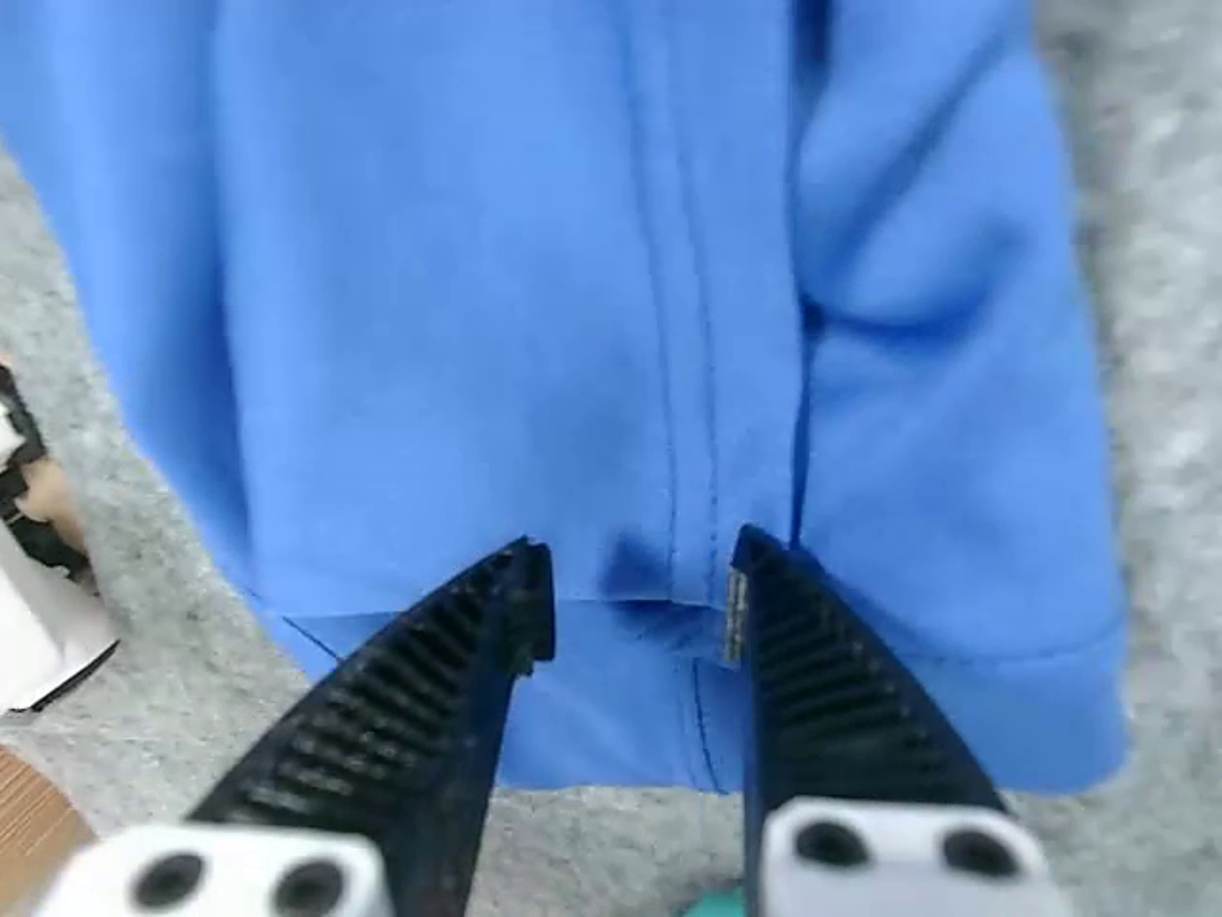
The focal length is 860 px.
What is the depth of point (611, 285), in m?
0.115
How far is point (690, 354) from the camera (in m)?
0.116
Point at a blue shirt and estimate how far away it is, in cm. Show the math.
Pixel: (478, 289)
Opposite edges: (119, 397), (1098, 397)
Size in pixels = 1098 − 119 = 979 px
Real size ≈ 14.0 cm
Depth = focal length × real size / size in pixels = 860 × 14.0 / 979 = 12.3 cm
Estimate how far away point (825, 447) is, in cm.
11.4
